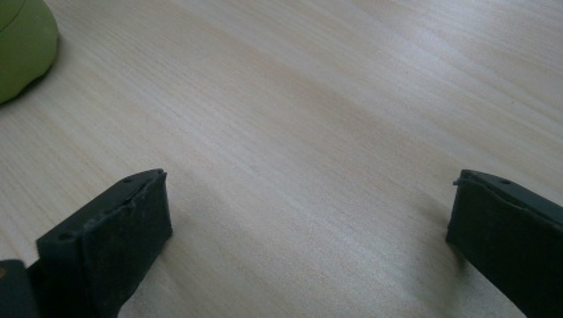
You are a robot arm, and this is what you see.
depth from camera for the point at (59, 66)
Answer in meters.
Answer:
0.128 meters
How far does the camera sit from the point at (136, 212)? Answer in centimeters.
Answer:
6.8 centimeters
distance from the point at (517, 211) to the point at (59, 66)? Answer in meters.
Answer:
0.174 meters
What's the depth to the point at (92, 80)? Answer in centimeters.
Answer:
12.5 centimeters
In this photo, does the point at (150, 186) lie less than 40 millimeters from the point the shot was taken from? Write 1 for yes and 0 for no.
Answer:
0
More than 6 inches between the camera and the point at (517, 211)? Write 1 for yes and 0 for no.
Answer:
0
